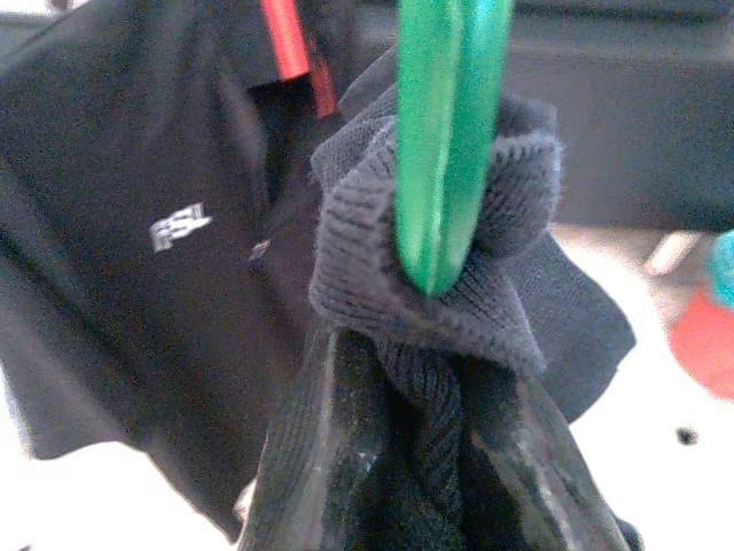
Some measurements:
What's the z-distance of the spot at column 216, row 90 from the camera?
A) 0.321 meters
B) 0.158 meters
A) 0.321 meters
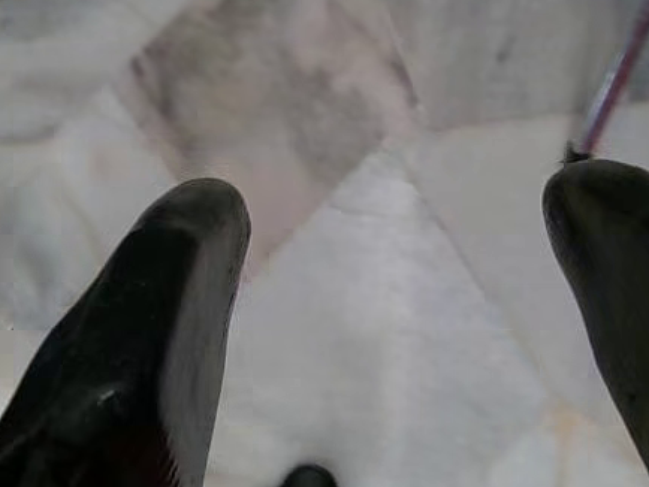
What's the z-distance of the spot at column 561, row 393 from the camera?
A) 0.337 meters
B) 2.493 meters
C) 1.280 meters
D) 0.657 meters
D) 0.657 meters
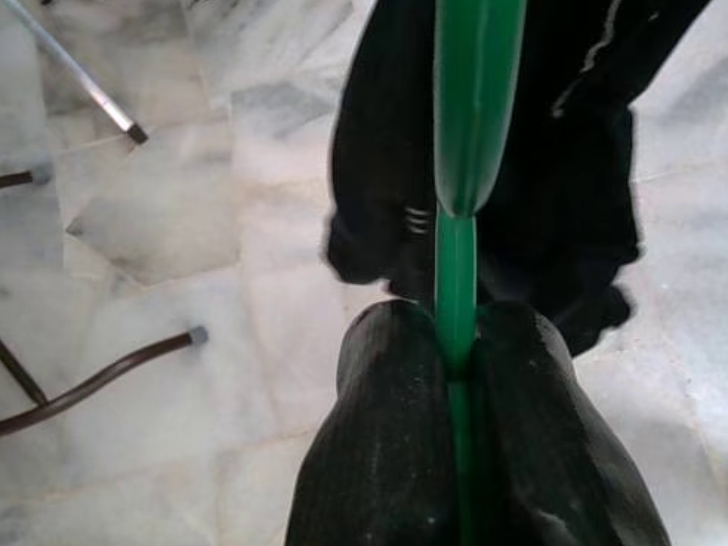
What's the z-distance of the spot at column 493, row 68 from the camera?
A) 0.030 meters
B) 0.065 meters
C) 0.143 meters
B) 0.065 meters
